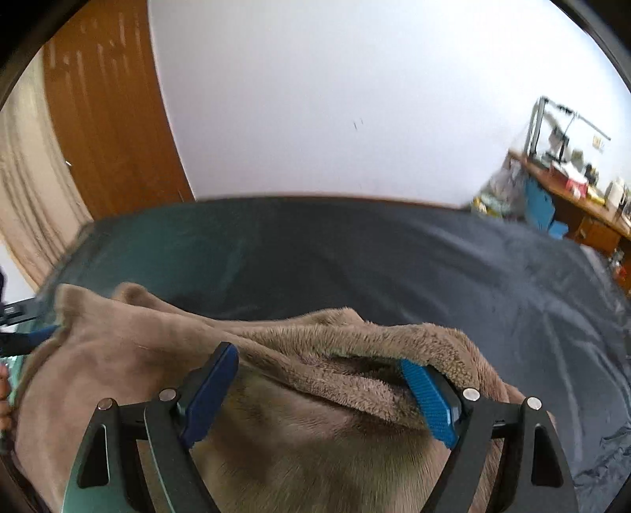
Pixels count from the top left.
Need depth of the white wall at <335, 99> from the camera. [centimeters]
98.1 cm
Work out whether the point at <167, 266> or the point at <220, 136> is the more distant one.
the point at <220, 136>
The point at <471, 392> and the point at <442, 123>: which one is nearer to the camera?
the point at <471, 392>
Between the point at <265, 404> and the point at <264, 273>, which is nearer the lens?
the point at <265, 404>
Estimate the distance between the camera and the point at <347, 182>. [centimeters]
132.9 cm
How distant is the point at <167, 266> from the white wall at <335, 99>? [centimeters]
116.0 cm
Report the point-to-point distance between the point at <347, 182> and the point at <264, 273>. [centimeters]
122.9 cm
